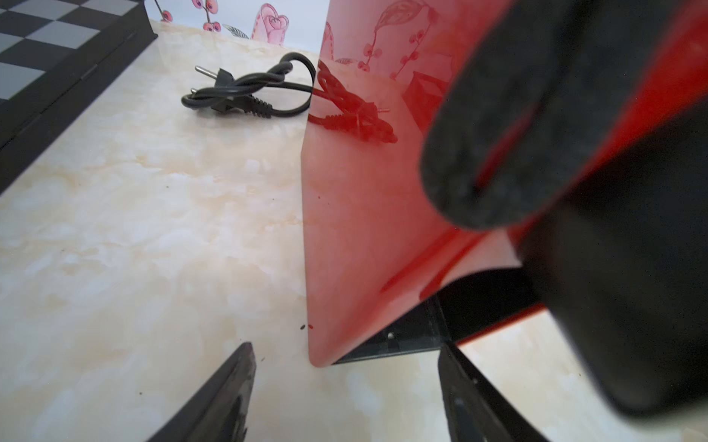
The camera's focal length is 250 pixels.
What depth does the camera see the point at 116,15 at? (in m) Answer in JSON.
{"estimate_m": 0.241}

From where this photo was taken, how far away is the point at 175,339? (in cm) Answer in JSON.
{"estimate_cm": 14.6}

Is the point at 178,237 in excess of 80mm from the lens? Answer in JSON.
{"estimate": true}

